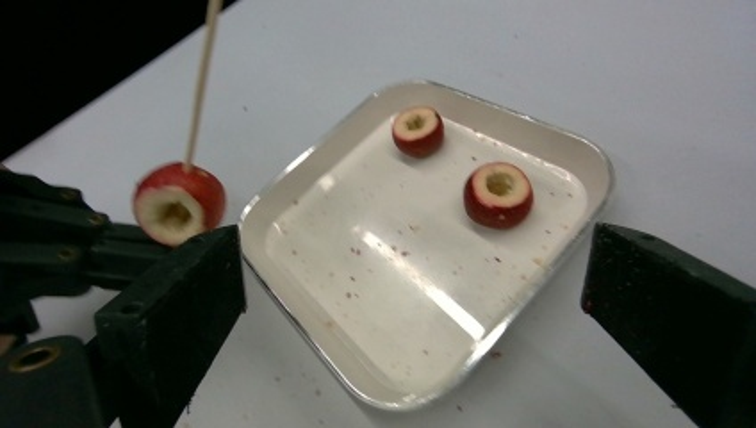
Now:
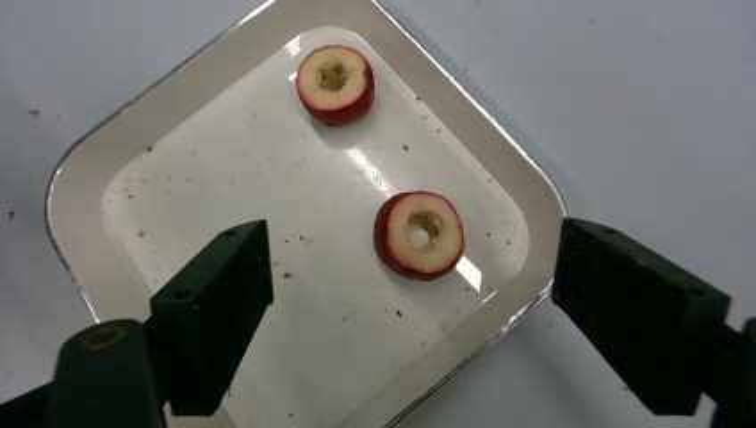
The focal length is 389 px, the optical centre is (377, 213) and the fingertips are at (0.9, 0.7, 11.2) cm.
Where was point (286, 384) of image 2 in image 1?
[416, 330]
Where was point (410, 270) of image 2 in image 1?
[497, 208]
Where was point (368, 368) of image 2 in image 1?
[481, 304]
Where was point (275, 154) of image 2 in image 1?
[382, 184]
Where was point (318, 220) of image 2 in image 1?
[420, 214]
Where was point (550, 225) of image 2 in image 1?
[595, 169]
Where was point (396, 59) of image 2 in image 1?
[455, 112]
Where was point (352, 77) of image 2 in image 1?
[427, 120]
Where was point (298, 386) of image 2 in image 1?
[427, 329]
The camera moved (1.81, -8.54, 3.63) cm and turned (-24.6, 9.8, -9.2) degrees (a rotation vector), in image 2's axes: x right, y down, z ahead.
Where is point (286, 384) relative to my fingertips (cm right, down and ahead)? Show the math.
Same point in image 1: (416, 330)
Lens distortion: small
Corrected for the turn = (416, 330) rotated by (24.6, -9.8, 9.2) degrees = (343, 159)
Parallax in y = 159 - 384 = -225 px
Pixels from centre = 159 - 213 = -54 px
Depth = (focal length * move down - pixels from centre * move ahead) / parallax = (389 * (-8.54) - (-54) * 3.63) / (-225) = (-3322.06 - (-196.02)) / (-225) = -3126.04 / (-225) = 13.9 cm
Right of the camera = (x - centre x) * depth / focal length = (286 - 377) * 13.9 / 389 = -3.3 cm
Down from the camera = (y - centre y) * depth / focal length = (384 - 213) * 13.9 / 389 = 6.1 cm
Offset = (right, down, depth) - fingertips = (-3.3, 6.1, 13.9) - (0.9, 0.7, 11.2) = (-4.2, 5.4, 2.7) cm
Would closing now pinch that exact spot? no
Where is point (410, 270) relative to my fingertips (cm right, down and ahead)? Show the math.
Same point in image 1: (497, 208)
Lens distortion: small
Corrected for the turn = (497, 208) rotated by (24.6, -9.8, 9.2) degrees = (447, 49)
Parallax in y = 49 - 270 = -221 px
Pixels from centre = 49 - 213 = -164 px
Depth = (focal length * move down - pixels from centre * move ahead) / parallax = (389 * (-8.54) - (-164) * 3.63) / (-221) = (-3322.06 - (-595.32)) / (-221) = -2726.74 / (-221) = 12.3 cm
Right of the camera = (x - centre x) * depth / focal length = (410 - 377) * 12.3 / 389 = 1.0 cm
Down from the camera = (y - centre y) * depth / focal length = (270 - 213) * 12.3 / 389 = 1.8 cm
Offset = (right, down, depth) - fingertips = (1.0, 1.8, 12.3) - (0.9, 0.7, 11.2) = (0.1, 1.1, 1.1) cm
Would closing now pinch that exact spot? maybe
